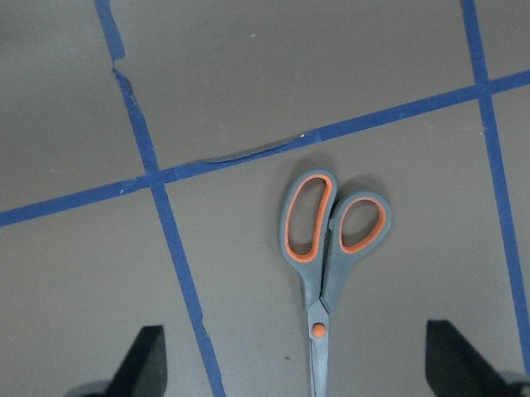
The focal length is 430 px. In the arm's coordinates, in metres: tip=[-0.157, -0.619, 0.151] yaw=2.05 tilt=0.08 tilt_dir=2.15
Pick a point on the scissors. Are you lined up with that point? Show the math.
Scissors: pixel (323, 268)
Spot straight below the gripper: (262, 238)
Offset right in the image ≈ 0.043 m
Offset up in the image ≈ -0.023 m
Image right, in the arm's axes = (cos(yaw), sin(yaw)) = (cos(2.05), sin(2.05)) = (-0.461, 0.887)
Image up, in the arm's axes = (-sin(yaw), cos(yaw)) = (-0.887, -0.461)
Move = offset right × image right + offset up × image up = 0.043 × (-0.461, 0.887) + (-0.023) × (-0.887, -0.461) = (0.001, 0.049) m
Goal = tip + move = (-0.157, -0.619) + (0.001, 0.049) = (-0.156, -0.570) m
Distance to move = √(0.001² + 0.049²) = 0.049 m
Lined up (within 0.02 m)? 0.049 ≥ 0.02, so no
